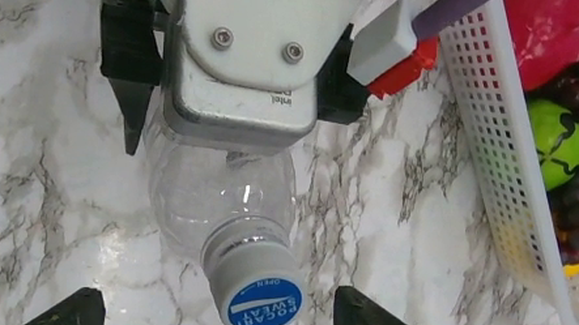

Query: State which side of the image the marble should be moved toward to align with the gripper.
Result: right
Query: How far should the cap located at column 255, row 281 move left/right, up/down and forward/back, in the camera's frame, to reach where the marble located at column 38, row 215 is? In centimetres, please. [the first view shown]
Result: left by 15.1 / up by 2.7 / forward by 21.8
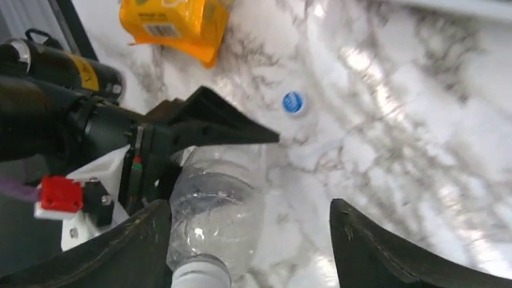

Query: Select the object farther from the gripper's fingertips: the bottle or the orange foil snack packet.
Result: orange foil snack packet
